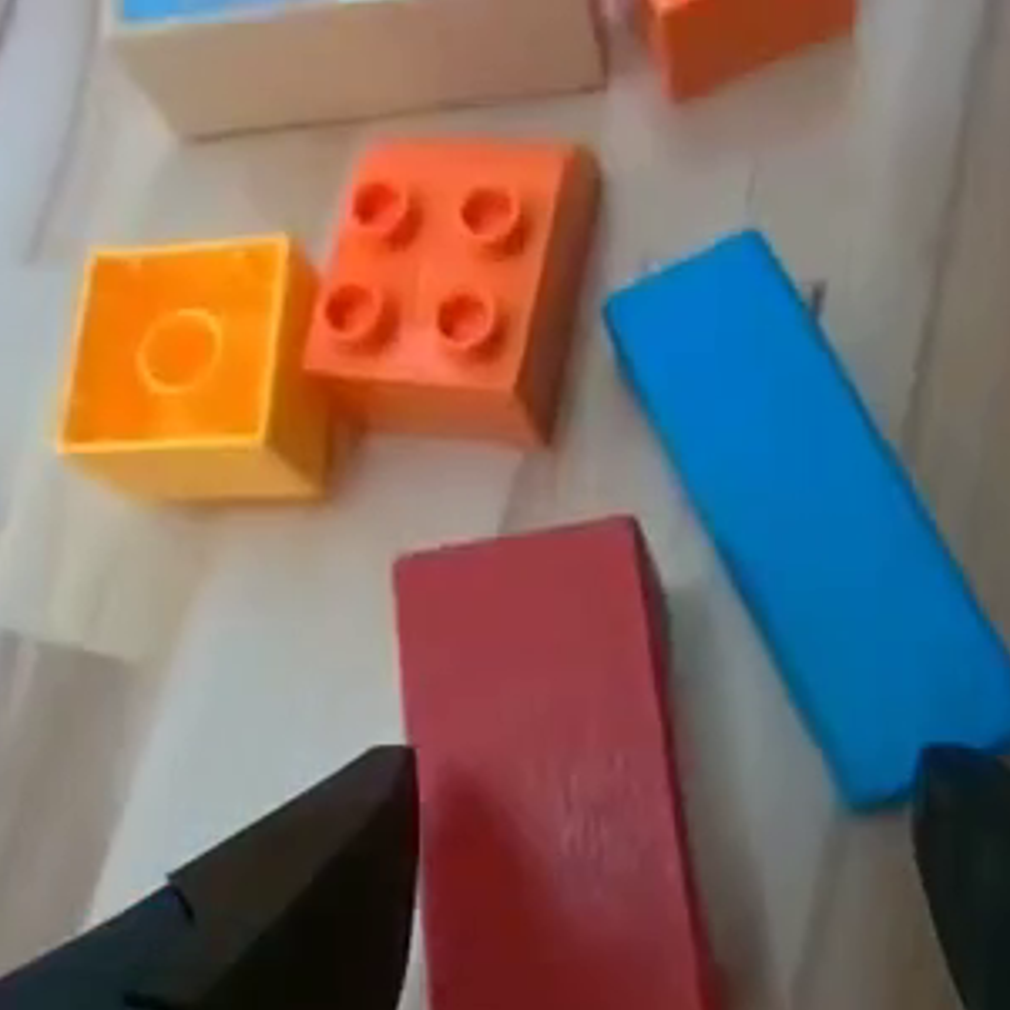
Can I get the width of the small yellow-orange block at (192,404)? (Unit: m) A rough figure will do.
about 0.03 m
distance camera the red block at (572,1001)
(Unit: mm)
about 112 mm
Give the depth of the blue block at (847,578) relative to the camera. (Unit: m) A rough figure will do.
about 0.13 m
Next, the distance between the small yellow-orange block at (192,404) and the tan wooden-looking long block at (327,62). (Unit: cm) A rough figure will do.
about 6 cm
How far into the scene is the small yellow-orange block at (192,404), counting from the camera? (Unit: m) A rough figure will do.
about 0.15 m
